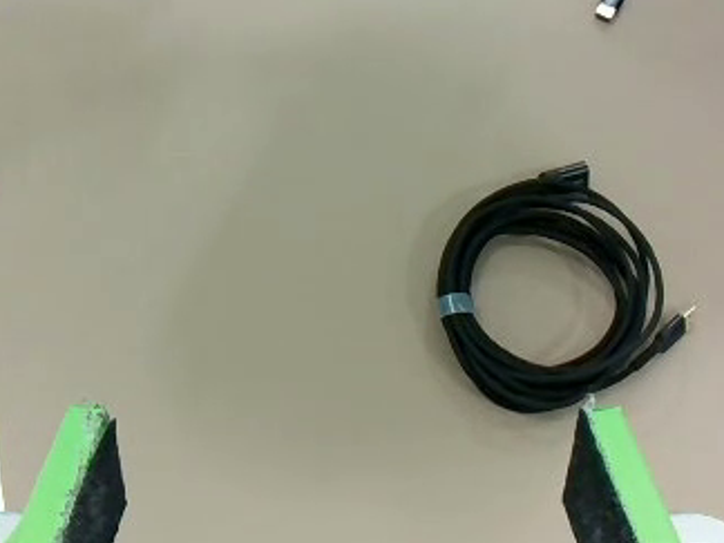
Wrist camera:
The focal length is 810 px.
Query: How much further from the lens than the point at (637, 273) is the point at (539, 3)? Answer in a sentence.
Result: The point at (539, 3) is more remote from the camera than the point at (637, 273) by 101 millimetres.
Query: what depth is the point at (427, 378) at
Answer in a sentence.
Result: The camera sees the point at (427, 378) at a depth of 418 millimetres.
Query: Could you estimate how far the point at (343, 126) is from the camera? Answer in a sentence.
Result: The point at (343, 126) has a depth from the camera of 474 millimetres.
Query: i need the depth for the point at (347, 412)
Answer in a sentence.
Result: Along the camera's viewing axis, the point at (347, 412) is 405 millimetres out.
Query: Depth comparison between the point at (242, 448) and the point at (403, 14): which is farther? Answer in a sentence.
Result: In terms of distance to the camera, between the point at (242, 448) and the point at (403, 14) the larger belongs to the point at (403, 14).
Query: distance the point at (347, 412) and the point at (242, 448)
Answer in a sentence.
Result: Measured in 3D, the distance from the point at (347, 412) to the point at (242, 448) is 56 millimetres.
